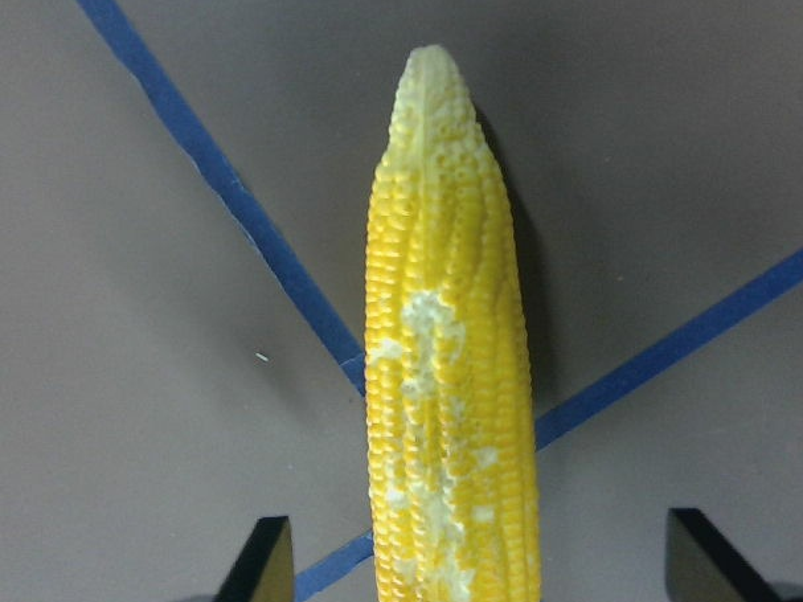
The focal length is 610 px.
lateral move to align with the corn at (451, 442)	left by 6 mm
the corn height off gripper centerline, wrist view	up by 20 mm
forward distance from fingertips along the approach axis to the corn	7 mm
